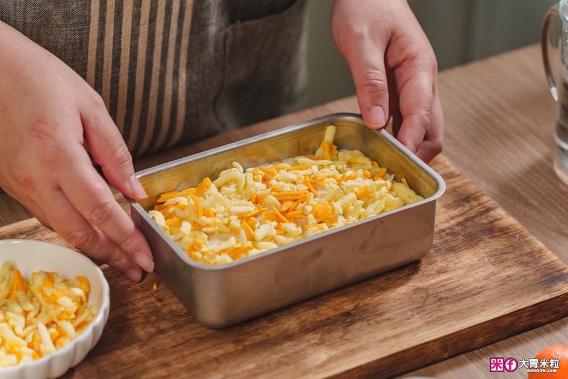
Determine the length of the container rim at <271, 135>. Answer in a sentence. I make the container rim at <271, 135> about 18.7 cm.
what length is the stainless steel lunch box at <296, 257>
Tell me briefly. Around 17.8 cm long.
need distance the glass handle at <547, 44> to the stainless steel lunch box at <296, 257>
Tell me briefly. Around 30.2 cm.
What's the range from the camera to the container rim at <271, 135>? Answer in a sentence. The depth is 72.3 cm.
